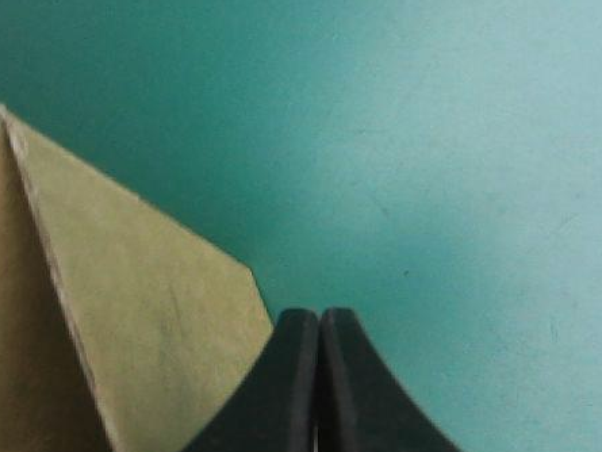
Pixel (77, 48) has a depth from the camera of 302mm.
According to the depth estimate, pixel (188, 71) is 293mm from the camera.
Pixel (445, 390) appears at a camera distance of 278mm.
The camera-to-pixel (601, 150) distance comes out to 264mm.
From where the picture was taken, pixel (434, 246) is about 277mm away.
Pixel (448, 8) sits 273mm from the camera.
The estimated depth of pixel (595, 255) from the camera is 266mm.
